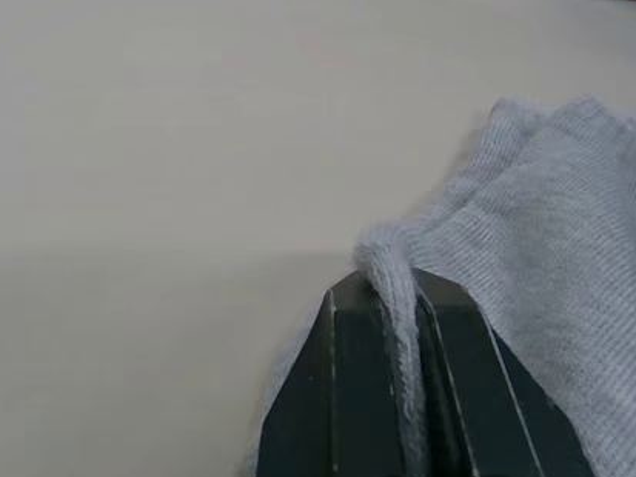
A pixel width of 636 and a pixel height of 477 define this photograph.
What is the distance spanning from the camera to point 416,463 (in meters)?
0.066

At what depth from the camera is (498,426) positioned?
0.061 meters

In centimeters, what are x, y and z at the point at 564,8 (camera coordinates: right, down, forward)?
(11.9, -11.1, 29.0)

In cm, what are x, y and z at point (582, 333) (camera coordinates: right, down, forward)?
(4.3, 1.5, 9.7)

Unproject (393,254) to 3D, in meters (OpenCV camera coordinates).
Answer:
(0.010, 0.002, 0.085)

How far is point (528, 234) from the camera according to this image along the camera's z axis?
0.123 meters

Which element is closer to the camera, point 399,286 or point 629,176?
point 399,286

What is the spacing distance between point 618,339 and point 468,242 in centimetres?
3.7

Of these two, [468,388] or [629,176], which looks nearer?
[468,388]

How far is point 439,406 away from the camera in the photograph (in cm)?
6.5

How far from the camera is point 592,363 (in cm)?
9.2

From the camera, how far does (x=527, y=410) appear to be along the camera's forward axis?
0.063 m

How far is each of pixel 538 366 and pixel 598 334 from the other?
11 mm

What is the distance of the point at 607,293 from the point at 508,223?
0.029 m

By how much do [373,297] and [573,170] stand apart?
86 millimetres

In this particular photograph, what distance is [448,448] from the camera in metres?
0.062

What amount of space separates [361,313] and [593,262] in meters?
0.059

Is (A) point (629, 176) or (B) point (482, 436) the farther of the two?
(A) point (629, 176)

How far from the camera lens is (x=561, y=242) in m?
0.116

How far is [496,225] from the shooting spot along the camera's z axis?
0.426 ft

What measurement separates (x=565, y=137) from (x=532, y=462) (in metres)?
0.120
